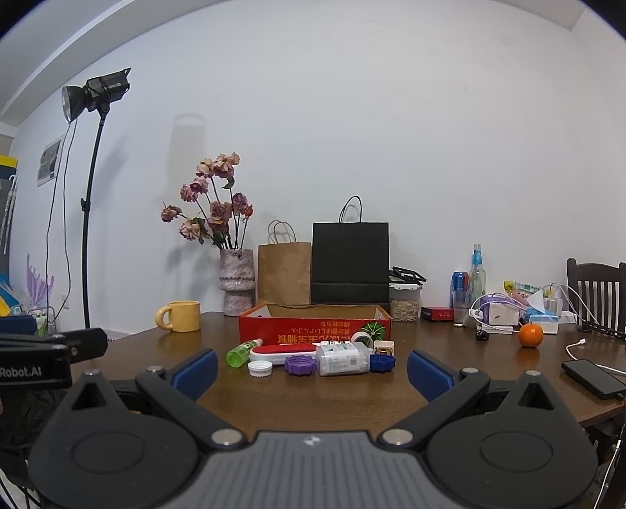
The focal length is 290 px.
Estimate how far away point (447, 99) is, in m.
0.951
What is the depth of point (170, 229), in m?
1.178
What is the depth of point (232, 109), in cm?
110.5
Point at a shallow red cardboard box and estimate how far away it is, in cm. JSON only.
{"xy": [274, 324], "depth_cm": 60.8}
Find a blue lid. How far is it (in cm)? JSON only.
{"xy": [379, 363], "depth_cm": 47.1}
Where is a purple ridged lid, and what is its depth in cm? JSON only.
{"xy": [296, 365], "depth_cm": 46.6}
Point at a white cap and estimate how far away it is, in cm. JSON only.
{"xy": [259, 368], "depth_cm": 45.8}
